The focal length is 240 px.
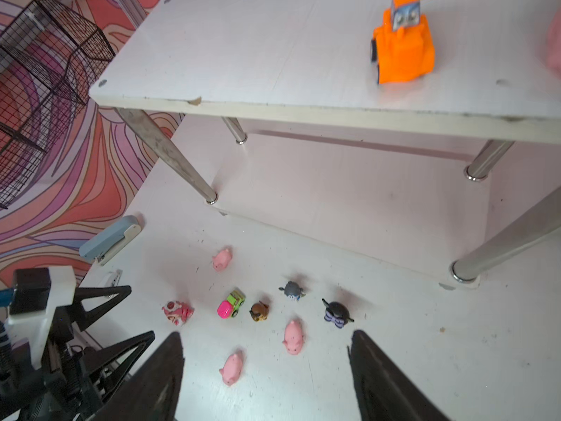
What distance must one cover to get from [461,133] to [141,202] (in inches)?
29.36

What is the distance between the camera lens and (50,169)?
54.5 cm

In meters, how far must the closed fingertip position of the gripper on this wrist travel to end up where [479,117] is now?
0.154

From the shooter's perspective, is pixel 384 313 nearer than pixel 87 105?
Yes

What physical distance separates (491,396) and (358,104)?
0.430 meters

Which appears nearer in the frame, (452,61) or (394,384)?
(394,384)

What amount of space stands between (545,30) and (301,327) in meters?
0.431

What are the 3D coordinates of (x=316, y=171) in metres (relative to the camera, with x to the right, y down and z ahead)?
(0.073, -0.075, 0.492)

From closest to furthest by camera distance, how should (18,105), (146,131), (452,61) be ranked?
1. (452,61)
2. (146,131)
3. (18,105)

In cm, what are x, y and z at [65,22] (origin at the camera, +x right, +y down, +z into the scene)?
(-47.9, -38.9, 49.0)

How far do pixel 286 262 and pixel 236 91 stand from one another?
1.164ft

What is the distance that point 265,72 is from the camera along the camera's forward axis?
8.12 inches

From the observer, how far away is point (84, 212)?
631 millimetres

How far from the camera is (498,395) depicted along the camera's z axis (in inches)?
13.64

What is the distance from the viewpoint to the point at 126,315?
533mm

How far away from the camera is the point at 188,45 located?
268mm

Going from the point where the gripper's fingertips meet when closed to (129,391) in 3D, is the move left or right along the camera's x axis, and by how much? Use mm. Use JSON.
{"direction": "left", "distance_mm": 36}

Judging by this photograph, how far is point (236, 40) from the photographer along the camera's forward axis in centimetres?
24.5

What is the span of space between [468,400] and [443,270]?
0.168m

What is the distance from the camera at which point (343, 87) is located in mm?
173

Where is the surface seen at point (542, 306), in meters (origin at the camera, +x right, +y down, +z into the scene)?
(0.385, 0.131, 0.376)

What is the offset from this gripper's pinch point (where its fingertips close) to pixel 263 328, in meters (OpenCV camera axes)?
(-0.029, 0.162, 0.357)

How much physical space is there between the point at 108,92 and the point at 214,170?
15.09 inches

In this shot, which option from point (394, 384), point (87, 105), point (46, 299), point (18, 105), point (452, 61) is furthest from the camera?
point (87, 105)

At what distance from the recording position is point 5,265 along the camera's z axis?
20.05 inches

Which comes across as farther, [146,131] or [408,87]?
[146,131]

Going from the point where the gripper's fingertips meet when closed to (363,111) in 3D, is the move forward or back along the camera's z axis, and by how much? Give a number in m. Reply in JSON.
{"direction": "forward", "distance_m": 0.064}
